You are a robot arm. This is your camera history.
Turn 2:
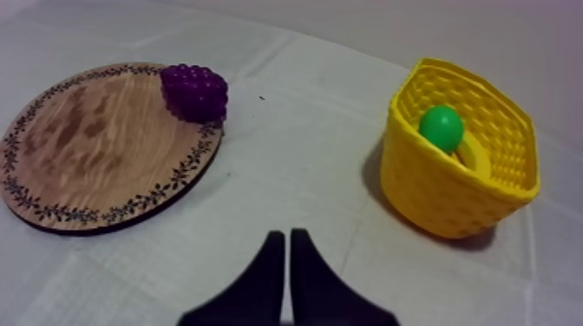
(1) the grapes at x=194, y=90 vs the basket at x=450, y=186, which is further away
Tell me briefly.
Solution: Looks like the grapes.
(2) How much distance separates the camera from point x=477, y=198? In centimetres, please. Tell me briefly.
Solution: 27.0 cm from the camera.
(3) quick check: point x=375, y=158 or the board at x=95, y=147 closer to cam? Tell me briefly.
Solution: the board at x=95, y=147
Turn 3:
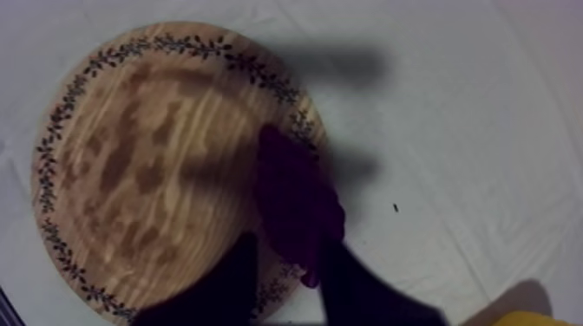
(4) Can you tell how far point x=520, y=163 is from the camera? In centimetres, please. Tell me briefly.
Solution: Roughly 30.8 cm.
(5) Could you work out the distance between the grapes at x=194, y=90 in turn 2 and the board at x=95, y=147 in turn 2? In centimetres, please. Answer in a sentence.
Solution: My estimate is 13.6 cm.
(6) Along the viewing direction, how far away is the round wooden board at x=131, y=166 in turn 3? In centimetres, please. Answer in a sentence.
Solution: Its depth is about 28.1 cm.
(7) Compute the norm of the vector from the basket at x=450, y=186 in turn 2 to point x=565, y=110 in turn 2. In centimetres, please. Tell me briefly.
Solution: Roughly 45.7 cm.
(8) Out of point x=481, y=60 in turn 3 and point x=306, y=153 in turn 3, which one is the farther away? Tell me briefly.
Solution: Looks like point x=481, y=60 in turn 3.
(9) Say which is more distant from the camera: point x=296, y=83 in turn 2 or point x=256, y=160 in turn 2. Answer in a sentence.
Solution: Point x=296, y=83 in turn 2 is more distant.
